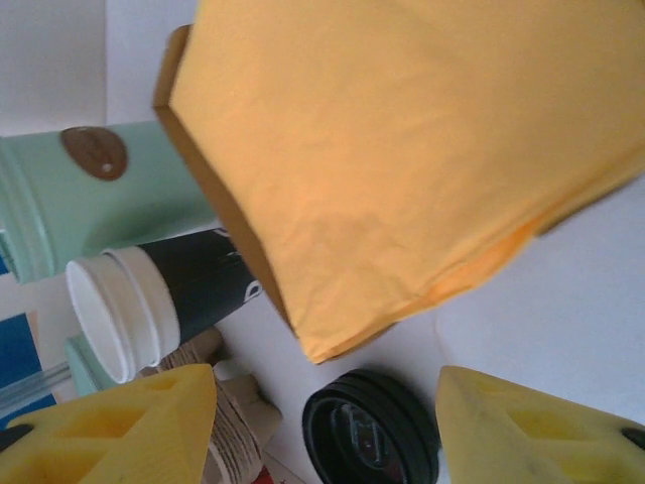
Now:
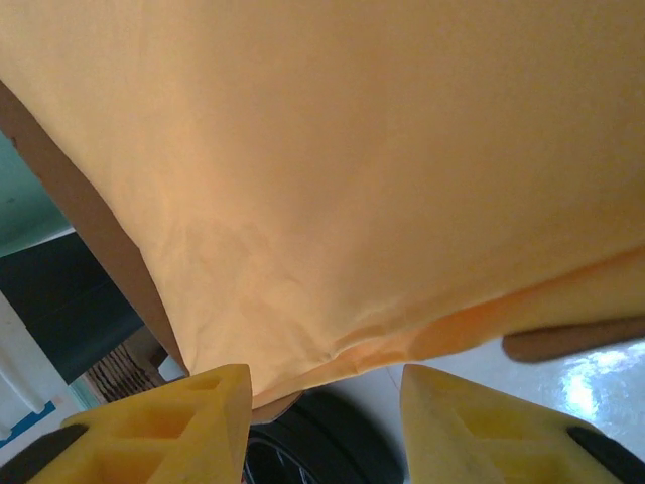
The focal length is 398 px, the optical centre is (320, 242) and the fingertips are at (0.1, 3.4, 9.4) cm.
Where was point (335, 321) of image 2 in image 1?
[426, 267]
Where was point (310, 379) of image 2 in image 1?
[402, 313]
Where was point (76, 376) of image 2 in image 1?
[193, 336]
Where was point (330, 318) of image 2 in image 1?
[423, 266]
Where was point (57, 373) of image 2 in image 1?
[179, 333]
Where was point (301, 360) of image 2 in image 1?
[397, 301]
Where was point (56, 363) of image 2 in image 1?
[182, 324]
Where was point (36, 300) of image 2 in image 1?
[177, 273]
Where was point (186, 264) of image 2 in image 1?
[308, 247]
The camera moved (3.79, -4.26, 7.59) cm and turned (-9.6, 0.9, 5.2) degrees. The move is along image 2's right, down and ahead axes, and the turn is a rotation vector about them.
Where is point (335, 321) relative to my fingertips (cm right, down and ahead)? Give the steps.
Same point in image 1: (426, 267)
Lens distortion: small
Without the rotation = (426, 267) rotated by (9.6, -0.9, -5.2) degrees = (419, 191)
Disparity in y = 191 − 321 = -130 px
Pixels from centre = 191 − 242 = -51 px
Depth = (focal length × move down − pixels from centre × move ahead) / disparity = (398 × (-4.26) − (-51) × 7.59) / (-130) = (-1695.48 − (-387.09)) / (-130) = -1308.39 / (-130) = 10.1 cm
Right of the camera = (x − centre x) × depth / focal length = (335 − 320) × 10.1 / 398 = 0.4 cm
Down from the camera = (y − centre y) × depth / focal length = (321 − 242) × 10.1 / 398 = 2.0 cm
Offset = (right, down, depth) − fingertips = (0.4, 2.0, 10.1) − (0.1, 3.4, 9.4) = (0.3, -1.4, 0.7) cm
Would the fingertips close on that exact spot? maybe
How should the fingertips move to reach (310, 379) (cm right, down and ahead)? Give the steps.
Same point in image 1: (402, 313)
Lens distortion: small
Without the rotation = (402, 313) rotated by (9.6, -0.9, -5.2) degrees = (397, 238)
Disparity in y = 238 − 379 = -141 px
Pixels from centre = 238 − 242 = -4 px
Depth = (focal length × move down − pixels from centre × move ahead) / disparity = (398 × (-4.26) − (-4) × 7.59) / (-141) = (-1695.48 − (-30.36)) / (-141) = -1665.12 / (-141) = 11.8 cm
Right of the camera = (x − centre x) × depth / focal length = (310 − 320) × 11.8 / 398 = -0.3 cm
Down from the camera = (y − centre y) × depth / focal length = (379 − 242) × 11.8 / 398 = 4.1 cm
Offset = (right, down, depth) − fingertips = (-0.3, 4.1, 11.8) − (0.1, 3.4, 9.4) = (-0.4, 0.7, 2.4) cm
Would the fingertips close on that exact spot? no
